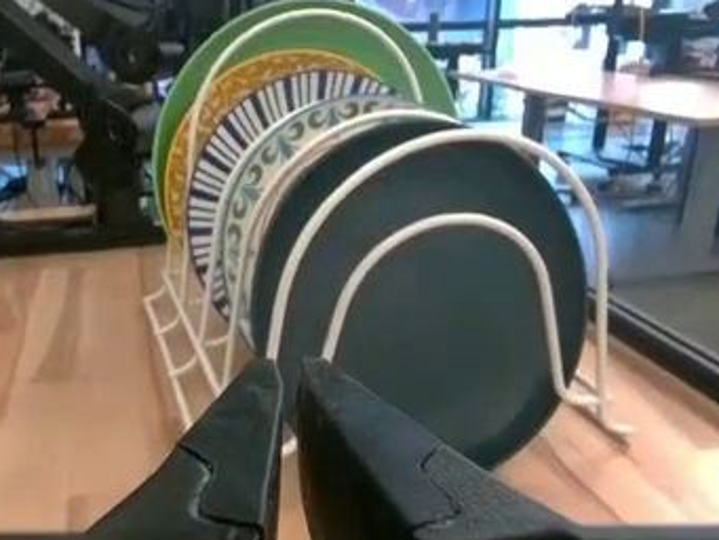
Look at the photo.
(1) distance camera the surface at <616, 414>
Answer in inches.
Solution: The camera is 17.9 inches from the surface at <616, 414>.
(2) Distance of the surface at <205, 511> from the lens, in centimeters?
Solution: The surface at <205, 511> sits about 5.9 centimeters away.
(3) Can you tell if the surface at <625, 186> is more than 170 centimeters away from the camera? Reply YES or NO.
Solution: YES
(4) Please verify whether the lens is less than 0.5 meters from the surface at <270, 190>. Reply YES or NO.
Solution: YES
